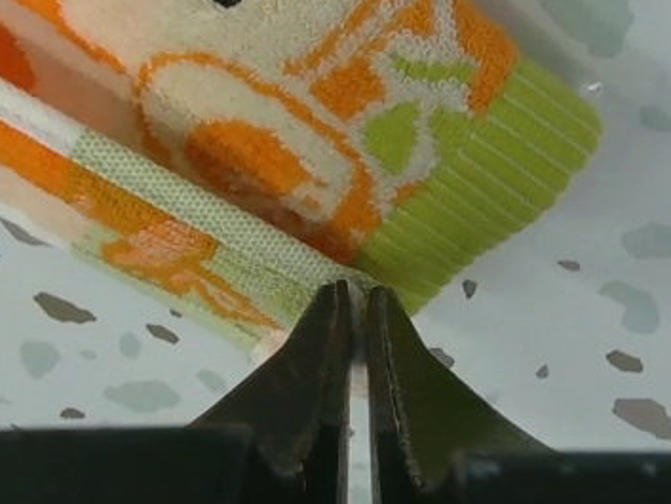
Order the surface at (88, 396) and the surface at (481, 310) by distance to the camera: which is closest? The surface at (481, 310)
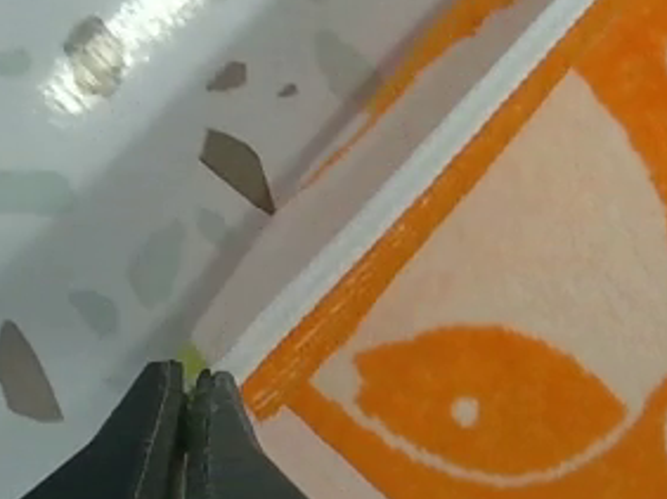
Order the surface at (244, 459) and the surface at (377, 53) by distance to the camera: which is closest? The surface at (244, 459)
